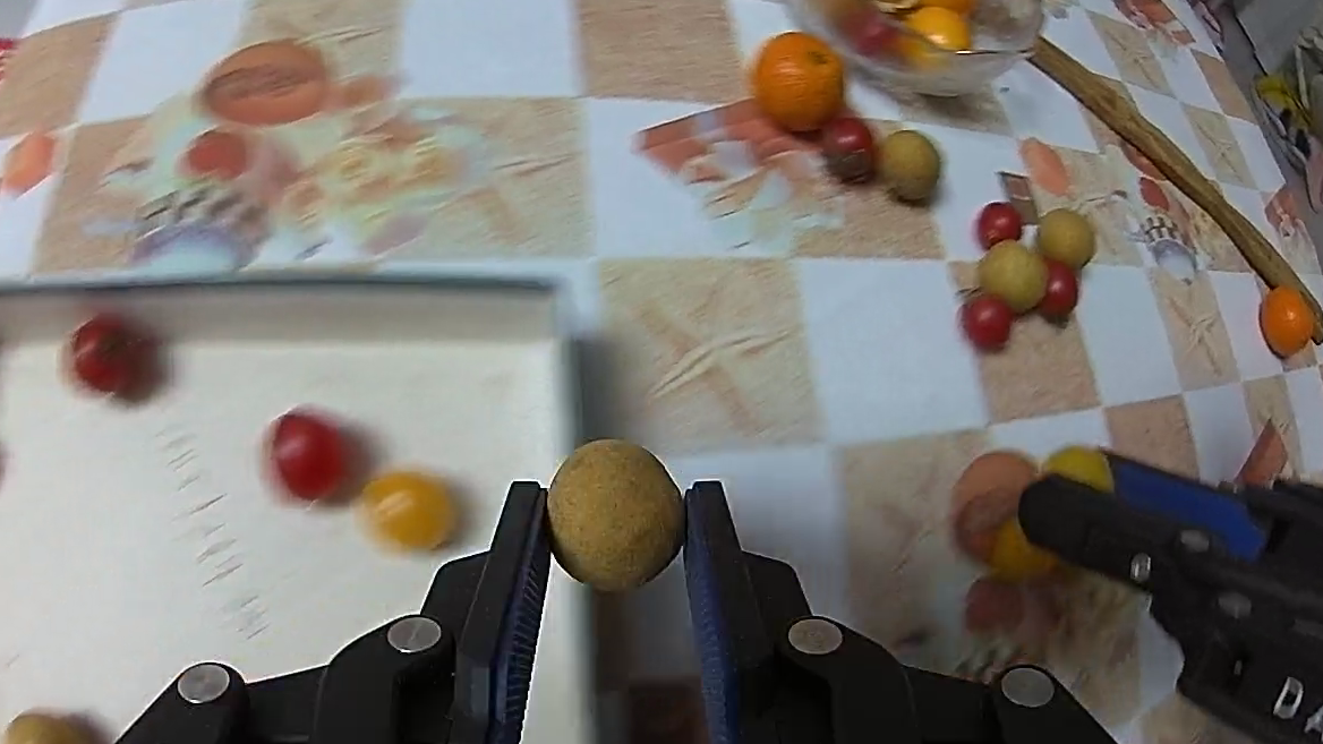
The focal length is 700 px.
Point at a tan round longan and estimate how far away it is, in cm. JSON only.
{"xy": [613, 535], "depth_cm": 10.7}
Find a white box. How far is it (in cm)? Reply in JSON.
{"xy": [250, 293], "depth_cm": 16.2}
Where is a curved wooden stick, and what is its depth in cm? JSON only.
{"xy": [1163, 161], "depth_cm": 28.8}
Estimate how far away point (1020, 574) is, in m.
0.186
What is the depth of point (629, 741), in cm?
16.3
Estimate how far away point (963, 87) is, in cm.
25.0
